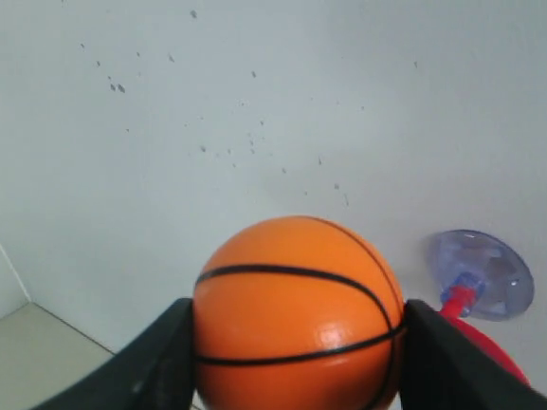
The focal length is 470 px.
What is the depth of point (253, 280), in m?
0.102
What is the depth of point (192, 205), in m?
0.287
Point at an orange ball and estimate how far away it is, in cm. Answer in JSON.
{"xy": [300, 307], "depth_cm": 9.7}
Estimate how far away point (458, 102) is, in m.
0.154
